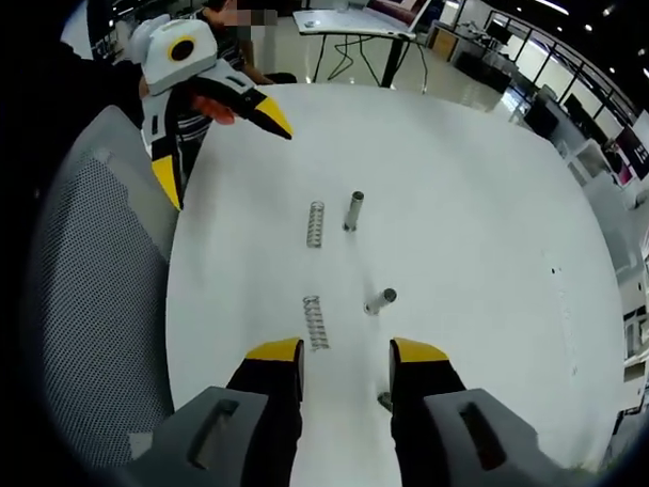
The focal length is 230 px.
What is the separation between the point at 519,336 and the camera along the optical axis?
0.197 m

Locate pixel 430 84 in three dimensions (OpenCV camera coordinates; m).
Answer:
(1.314, -2.032, 2.121)

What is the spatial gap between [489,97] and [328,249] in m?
4.294

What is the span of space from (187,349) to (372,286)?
0.674 ft

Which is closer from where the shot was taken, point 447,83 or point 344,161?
point 344,161

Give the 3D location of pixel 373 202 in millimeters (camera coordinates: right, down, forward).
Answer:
(60, -51, 272)

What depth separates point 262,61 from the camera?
161.7 centimetres

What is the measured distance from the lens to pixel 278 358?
89 millimetres

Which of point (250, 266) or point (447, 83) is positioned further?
point (447, 83)

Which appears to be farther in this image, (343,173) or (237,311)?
(343,173)

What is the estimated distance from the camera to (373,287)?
0.734 ft

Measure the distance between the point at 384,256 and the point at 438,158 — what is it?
218 mm

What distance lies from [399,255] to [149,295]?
300 millimetres

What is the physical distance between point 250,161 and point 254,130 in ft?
0.252

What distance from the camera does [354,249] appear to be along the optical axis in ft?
0.794

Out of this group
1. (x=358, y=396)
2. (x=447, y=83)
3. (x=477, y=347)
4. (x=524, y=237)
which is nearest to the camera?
(x=358, y=396)

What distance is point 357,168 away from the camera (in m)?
0.297

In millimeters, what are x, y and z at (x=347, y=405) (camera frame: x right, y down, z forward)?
(19, 150, 170)

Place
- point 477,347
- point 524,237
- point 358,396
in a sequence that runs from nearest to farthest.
point 358,396, point 477,347, point 524,237

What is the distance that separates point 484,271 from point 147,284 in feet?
1.376

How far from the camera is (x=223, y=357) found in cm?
18.3

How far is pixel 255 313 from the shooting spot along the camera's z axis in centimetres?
20.6

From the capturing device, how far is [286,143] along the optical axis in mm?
313
